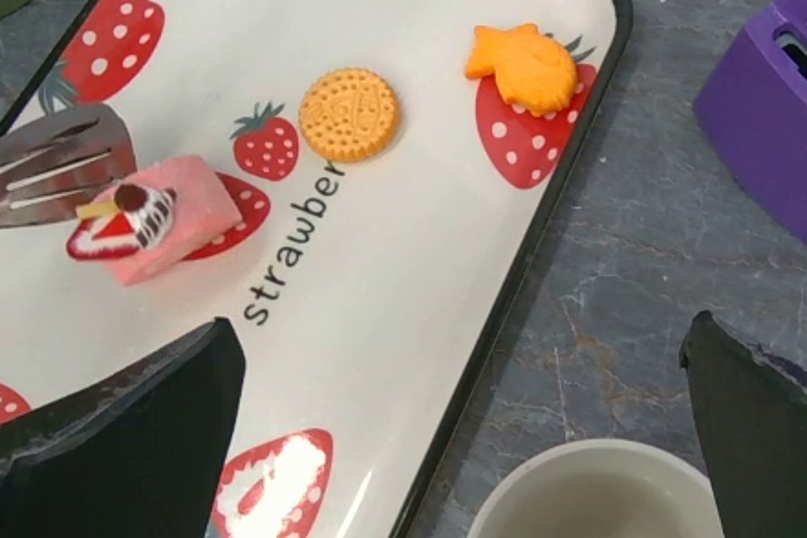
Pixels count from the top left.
### In the camera's view, would moving the gripper a little to the right bring it sideways nearer to the round cookie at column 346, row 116?
no

### Drawing a vertical divider line midway between the round cookie and the fish-shaped pastry, which side of it is the round cookie on, right or left?
left

